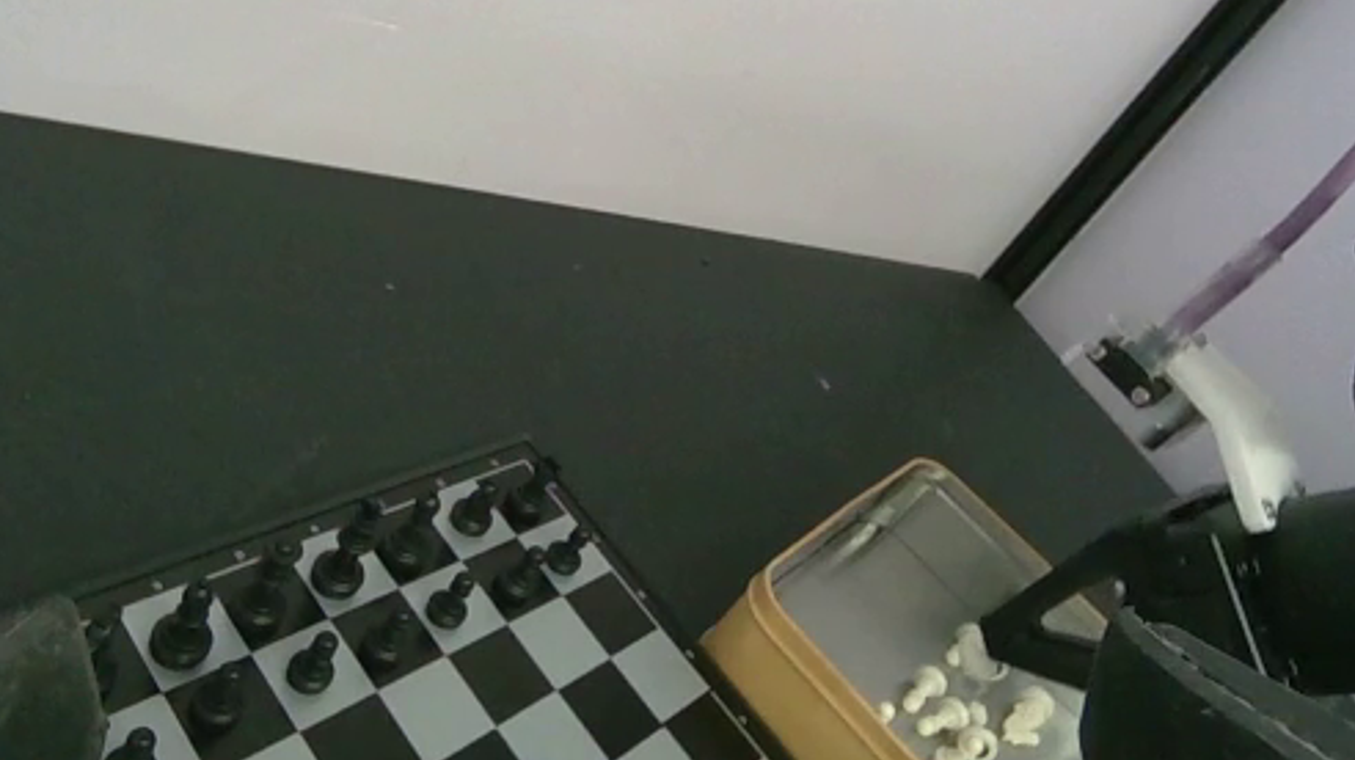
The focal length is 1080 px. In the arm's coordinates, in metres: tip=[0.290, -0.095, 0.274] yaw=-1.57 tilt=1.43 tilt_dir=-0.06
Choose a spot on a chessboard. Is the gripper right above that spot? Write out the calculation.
Chessboard: at (428, 725)
Spot straight below the gripper: below the image
Offset right in the image ≈ 0.051 m
Offset up in the image ≈ 0.162 m
Image right, in the arm's axes = (cos(yaw), sin(yaw)) = (cos(-1.57), sin(-1.57)) = (0.001, -1.000)
Image up, in the arm's axes = (-sin(yaw), cos(yaw)) = (1.000, 0.001)
Move = offset right × image right + offset up × image up = 0.051 × (0.001, -1.000) + 0.162 × (1.000, 0.001) = (0.162, -0.051) m
New position = tip + move = (0.290, -0.095) + (0.162, -0.051) = (0.452, -0.146) m
Length of the move = √(0.162² + (-0.051)²) = 0.170 m
Lined up (within 0.02 m)? 0.170 ≥ 0.02, so no
